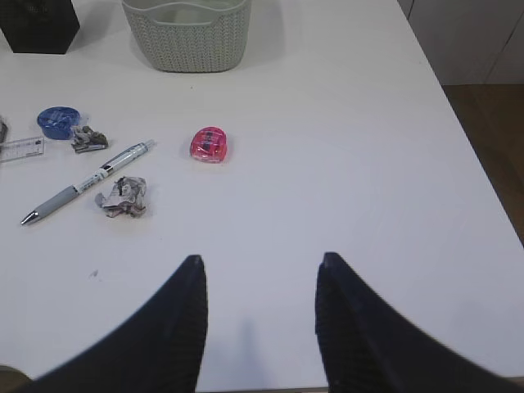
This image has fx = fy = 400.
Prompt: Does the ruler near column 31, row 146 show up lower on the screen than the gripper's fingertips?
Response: No.

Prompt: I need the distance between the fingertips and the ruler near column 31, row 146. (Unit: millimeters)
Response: 396 millimeters.

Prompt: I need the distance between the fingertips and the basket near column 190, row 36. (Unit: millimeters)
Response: 412 millimeters.

